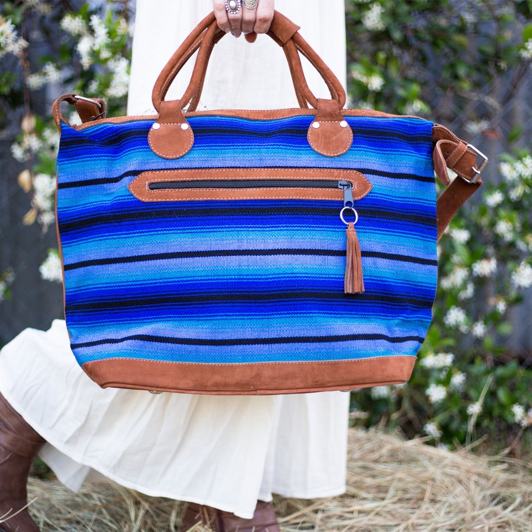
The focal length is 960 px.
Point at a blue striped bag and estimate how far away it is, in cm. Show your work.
Position in the image: (251, 237)
Endpoints: (60, 247), (445, 224)
Span in pixels = sqrt((445 - 60)^2 + (247 - 224)^2) = 386 px
True span ≈ 51.2 cm
Depth = focal length * true span / span in pixels = 960 * 51.2 / 386 = 127.3 cm
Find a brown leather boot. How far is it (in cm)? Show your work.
Position in the image: (231, 519)
Endpoints: (183, 517), (277, 520)
Span in pixels = sqrt((277 - 183)^2 + (520 - 517)^2) = 94 px
True span ≈ 14.2 cm
Depth = focal length * true span / span in pixels = 960 * 14.2 / 94 = 145.0 cm
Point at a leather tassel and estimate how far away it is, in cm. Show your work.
Position in the image: (353, 262)
Endpoints: (352, 222), (354, 293)
Span in pixels = sqrt((354 - 352)^2 + (293 - 222)^2) = 71 px
True span ≈ 9.4 cm
Depth = focal length * true span / span in pixels = 960 * 9.4 / 71 = 127.1 cm
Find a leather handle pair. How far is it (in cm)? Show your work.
Position in the image: (214, 35)
Endpoints: (166, 63), (331, 70)
Span in pixels = sqrt((331 - 166)^2 + (70 - 63)^2) = 165 px
True span ≈ 22.1 cm
Depth = focal length * true span / span in pixels = 960 * 22.1 / 165 = 128.6 cm
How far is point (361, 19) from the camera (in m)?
2.089
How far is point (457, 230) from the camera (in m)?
2.064
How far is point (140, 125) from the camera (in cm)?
127.9
